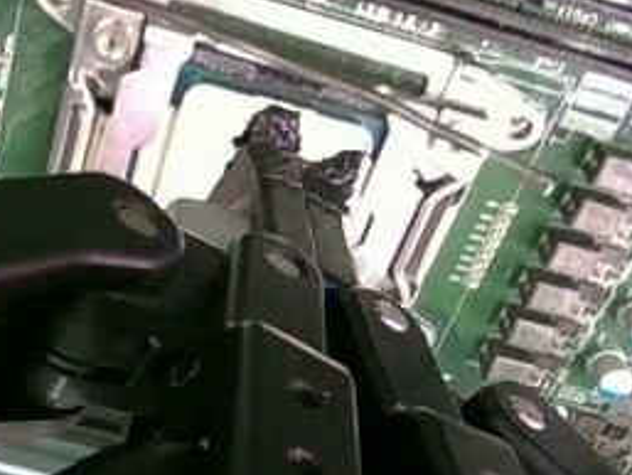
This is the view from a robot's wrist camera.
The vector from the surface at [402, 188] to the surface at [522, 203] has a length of 2.7cm.
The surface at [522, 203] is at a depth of 21.0cm.
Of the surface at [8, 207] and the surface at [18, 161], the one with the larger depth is the surface at [18, 161].
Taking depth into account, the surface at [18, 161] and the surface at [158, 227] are 10.0cm apart.
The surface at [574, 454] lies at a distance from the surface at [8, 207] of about 7.2cm.
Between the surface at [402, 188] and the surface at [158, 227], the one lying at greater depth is the surface at [402, 188].
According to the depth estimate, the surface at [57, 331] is 10.3cm from the camera.
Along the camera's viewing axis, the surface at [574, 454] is 12.0cm out.
